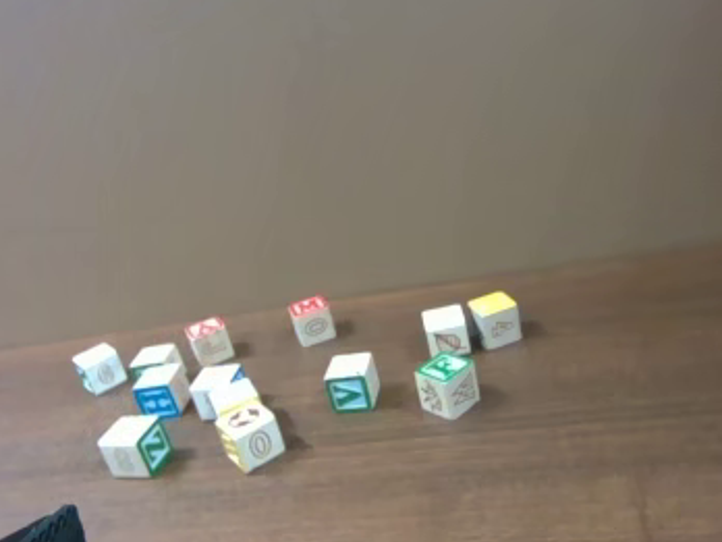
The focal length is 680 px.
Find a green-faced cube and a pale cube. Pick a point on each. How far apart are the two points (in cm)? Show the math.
Green-faced cube: at (135, 447), depth ≈ 43.4 cm
Pale cube: at (353, 370), depth ≈ 46.5 cm
Gap across the image ≈ 14.6 cm
Depth gap = 46.5 − 43.4 = 3.1 cm
Straight-line distance = √(gap across the image² + depth gap²) = √(14.6² + 3.1²) = 14.9 cm
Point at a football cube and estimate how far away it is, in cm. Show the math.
Location: (158, 389)
Edge pixels: (133, 390), (187, 390)
Apparent size = 187 − 133 = 54 px
Real size ≈ 3.9 cm
Depth = focal length × real size / apparent size = 680 × 3.9 / 54 = 49.1 cm
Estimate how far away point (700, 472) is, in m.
0.351
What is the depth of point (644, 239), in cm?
60.4
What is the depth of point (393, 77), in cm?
55.6
